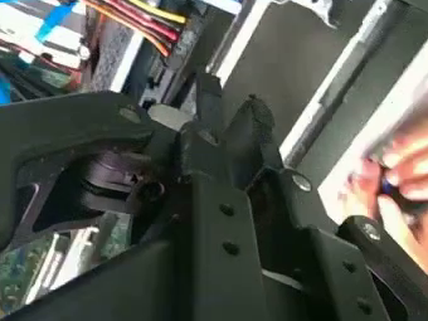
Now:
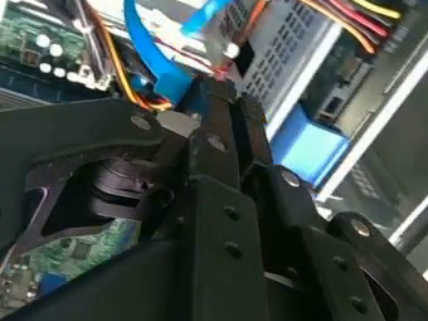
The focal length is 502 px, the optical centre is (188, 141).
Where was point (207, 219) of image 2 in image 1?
on the gripper
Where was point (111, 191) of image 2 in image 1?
moved
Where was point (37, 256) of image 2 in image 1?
out of view
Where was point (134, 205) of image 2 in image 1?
on the gripper
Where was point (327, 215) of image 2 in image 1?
hidden
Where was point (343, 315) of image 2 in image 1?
on the gripper
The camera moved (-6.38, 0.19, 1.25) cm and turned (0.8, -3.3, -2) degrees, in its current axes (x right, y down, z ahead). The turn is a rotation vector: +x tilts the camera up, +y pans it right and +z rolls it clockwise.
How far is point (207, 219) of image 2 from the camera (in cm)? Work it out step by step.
Same point in image 1: it moves with the camera, so can't triangulate
Depth by eye ≈ 8.5 cm
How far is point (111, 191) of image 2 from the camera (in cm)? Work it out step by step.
Same point in image 1: it moved, so can't triangulate
Depth by eye ≈ 11.0 cm
